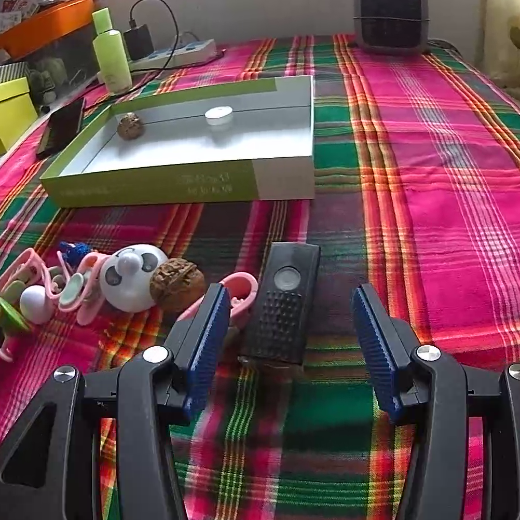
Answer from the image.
**Question:** To grab the walnut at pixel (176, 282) from the side while staying clear of the black remote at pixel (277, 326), approach from its left or right side, camera's view?
**Answer:** Left

**Question:** Would it be wrong to deny that the walnut is to the right of the black remote, from the camera's perspective?
**Answer:** No

